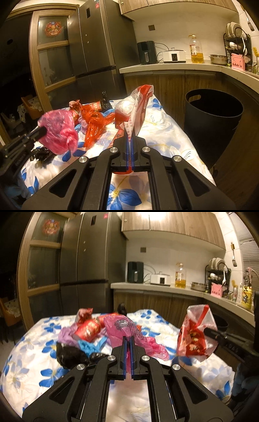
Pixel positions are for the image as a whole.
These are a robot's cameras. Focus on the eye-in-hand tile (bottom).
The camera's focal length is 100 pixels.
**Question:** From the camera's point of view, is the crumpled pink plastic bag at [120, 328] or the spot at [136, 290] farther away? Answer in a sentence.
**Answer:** Between the crumpled pink plastic bag at [120, 328] and the spot at [136, 290], the one that lies farther from the camera is the spot at [136, 290].

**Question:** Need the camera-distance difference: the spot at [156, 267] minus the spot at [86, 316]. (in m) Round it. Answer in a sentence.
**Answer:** Behind the spot at [86, 316], at a greater camera distance, sits the spot at [156, 267], by 0.95m.

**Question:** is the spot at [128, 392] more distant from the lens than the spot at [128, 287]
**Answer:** No.

